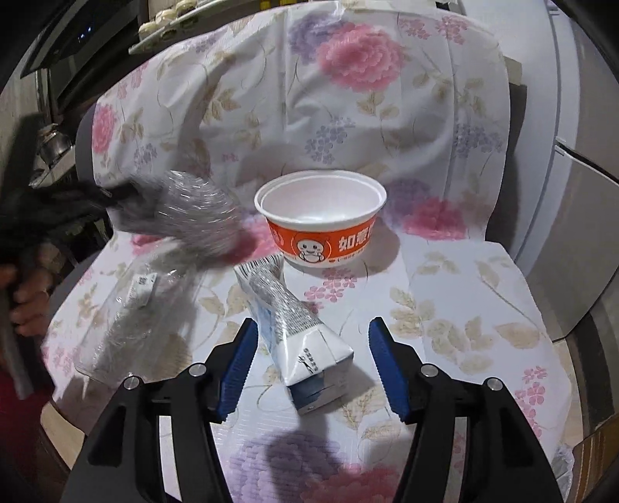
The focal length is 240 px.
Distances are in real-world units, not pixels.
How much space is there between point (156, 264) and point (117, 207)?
5.48 inches

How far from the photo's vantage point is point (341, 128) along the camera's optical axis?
264 millimetres

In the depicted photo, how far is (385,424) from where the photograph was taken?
0.443 ft

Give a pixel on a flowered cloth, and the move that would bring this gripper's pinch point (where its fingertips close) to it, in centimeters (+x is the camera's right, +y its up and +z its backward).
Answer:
(445, 301), offset (13.1, -0.1, -7.9)

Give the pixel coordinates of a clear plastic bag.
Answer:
(131,310)

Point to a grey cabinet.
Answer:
(579,231)

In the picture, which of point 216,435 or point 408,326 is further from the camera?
point 408,326

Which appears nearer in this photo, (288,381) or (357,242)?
(288,381)

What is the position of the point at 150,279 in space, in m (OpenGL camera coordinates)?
(-0.218, -0.021, -0.270)

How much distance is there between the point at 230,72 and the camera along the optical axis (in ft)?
0.757

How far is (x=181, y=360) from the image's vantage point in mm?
184

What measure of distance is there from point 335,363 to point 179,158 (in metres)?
0.351

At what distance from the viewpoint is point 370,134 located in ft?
0.856

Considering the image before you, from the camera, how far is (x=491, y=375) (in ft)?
0.454

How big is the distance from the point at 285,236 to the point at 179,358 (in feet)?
0.519

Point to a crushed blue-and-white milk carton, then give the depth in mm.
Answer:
(297,336), 126 mm

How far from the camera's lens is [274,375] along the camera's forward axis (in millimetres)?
177

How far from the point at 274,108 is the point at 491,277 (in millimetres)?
336

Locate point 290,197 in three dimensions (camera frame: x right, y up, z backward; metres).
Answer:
(-0.028, 0.089, -0.306)

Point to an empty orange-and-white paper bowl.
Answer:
(321,219)

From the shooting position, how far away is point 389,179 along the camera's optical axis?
0.295 metres
